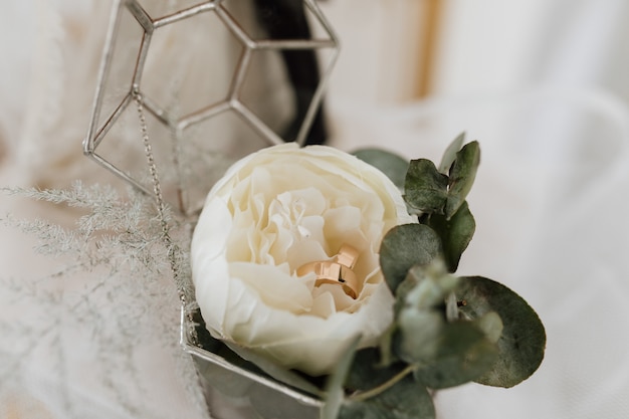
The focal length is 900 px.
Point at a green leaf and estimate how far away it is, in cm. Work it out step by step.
Location: (513, 333)
Edge pixels: (479, 276), (528, 377)
Apparent size = sqrt((528 - 479)^2 + (377 - 276)^2) = 112 px
Physical size ≈ 3.8 cm
Distance from the camera = focal length * physical size / apparent size = 900 * 3.8 / 112 = 30.5 cm
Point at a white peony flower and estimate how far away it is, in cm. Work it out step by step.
Location: (287, 238)
Edge pixels: (269, 357), (320, 146)
Apparent size = sqrt((320 - 269)^2 + (357 - 146)^2) = 217 px
Physical size ≈ 7.4 cm
Distance from the camera = focal length * physical size / apparent size = 900 * 7.4 / 217 = 30.7 cm
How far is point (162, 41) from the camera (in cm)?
41.0
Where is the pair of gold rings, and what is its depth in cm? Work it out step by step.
Location: (336, 270)
Edge pixels: (297, 268), (355, 273)
Apparent size = sqrt((355 - 297)^2 + (273 - 268)^2) = 58 px
Physical size ≈ 2.0 cm
Distance from the camera = focal length * physical size / apparent size = 900 * 2.0 / 58 = 31.0 cm
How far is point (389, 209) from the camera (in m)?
0.322
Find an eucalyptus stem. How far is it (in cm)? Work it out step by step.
Location: (384, 385)
Edge pixels: (354, 401), (418, 366)
Apparent size = sqrt((418 - 354)^2 + (401 - 366)^2) = 73 px
Physical size ≈ 2.3 cm
Distance from the camera = focal length * physical size / apparent size = 900 * 2.3 / 73 = 28.4 cm
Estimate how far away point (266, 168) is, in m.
0.322
